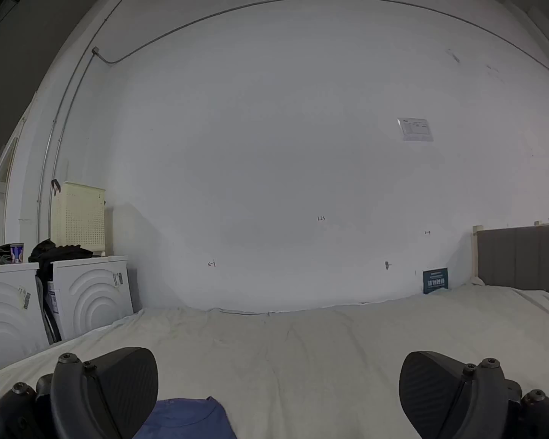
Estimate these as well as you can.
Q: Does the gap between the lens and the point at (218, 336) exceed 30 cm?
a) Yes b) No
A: a)
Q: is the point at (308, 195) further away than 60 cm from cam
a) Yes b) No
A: a)
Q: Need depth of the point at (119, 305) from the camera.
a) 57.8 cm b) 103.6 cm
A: b)
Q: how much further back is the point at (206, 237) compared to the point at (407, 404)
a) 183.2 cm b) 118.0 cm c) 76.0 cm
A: b)
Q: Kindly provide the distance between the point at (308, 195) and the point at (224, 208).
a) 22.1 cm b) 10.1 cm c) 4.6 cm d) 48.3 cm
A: d)
